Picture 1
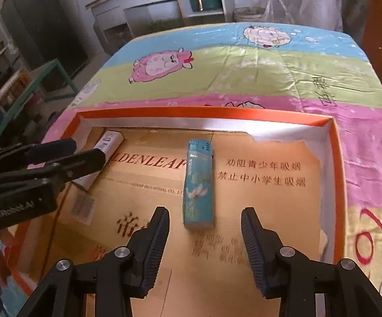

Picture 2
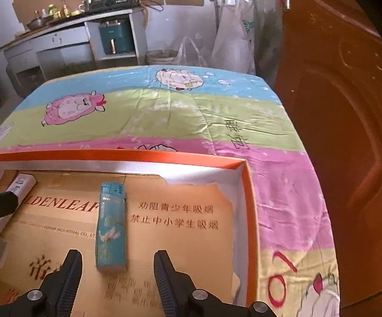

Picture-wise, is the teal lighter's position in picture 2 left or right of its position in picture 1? Left
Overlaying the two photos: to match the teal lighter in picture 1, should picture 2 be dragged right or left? Right
